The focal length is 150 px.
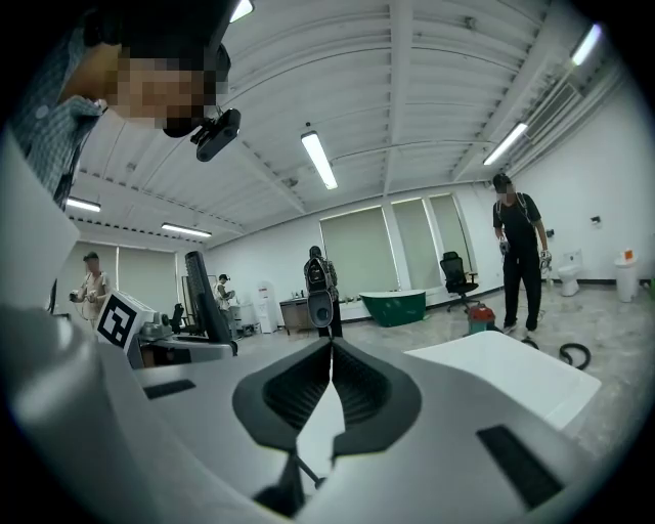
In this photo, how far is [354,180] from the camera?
2.804 m

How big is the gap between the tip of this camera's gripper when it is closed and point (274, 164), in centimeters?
256.3

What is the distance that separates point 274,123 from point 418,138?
2.032 meters

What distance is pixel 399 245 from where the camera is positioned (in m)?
3.133

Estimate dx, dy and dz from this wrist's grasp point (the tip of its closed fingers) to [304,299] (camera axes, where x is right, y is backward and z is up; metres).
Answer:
(-0.537, -2.938, -0.732)

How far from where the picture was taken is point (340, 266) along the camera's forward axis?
3.507m

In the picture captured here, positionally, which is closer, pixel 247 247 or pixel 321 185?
pixel 321 185

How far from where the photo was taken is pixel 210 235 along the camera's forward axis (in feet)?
9.838

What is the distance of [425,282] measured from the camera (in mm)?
2979

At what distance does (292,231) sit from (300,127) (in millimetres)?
2417

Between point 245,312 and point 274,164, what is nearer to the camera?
point 274,164

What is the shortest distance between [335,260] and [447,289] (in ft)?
7.973

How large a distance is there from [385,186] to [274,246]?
288.5 cm

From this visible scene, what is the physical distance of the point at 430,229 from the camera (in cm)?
300.9

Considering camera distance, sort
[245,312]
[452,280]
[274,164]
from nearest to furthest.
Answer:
1. [274,164]
2. [452,280]
3. [245,312]

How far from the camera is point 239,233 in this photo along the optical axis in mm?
3673

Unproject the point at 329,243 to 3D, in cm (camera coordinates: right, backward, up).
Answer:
(-5.1, -359.0, 41.7)

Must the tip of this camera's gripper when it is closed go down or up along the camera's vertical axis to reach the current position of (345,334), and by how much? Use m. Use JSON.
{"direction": "down", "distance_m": 1.292}

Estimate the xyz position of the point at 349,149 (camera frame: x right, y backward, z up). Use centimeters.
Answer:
(27.5, -201.7, 167.3)

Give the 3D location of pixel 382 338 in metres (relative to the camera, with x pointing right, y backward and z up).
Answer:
(0.787, -2.165, -1.198)

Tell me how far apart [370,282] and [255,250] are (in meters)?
3.037

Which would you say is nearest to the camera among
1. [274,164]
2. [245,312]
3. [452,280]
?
[274,164]

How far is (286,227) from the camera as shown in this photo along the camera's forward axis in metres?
3.691

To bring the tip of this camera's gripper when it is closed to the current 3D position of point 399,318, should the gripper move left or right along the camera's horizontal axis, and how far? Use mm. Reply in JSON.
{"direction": "right", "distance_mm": 1204}

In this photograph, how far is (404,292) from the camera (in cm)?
277.3

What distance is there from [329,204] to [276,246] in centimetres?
163.8

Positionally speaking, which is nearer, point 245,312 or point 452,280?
point 452,280
